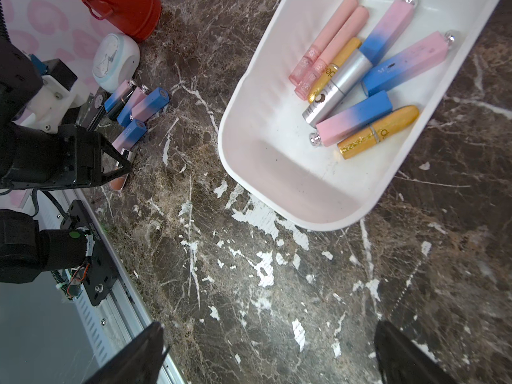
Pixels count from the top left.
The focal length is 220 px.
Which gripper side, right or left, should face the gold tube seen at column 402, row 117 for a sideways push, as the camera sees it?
right

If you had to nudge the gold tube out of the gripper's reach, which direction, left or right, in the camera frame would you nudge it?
right

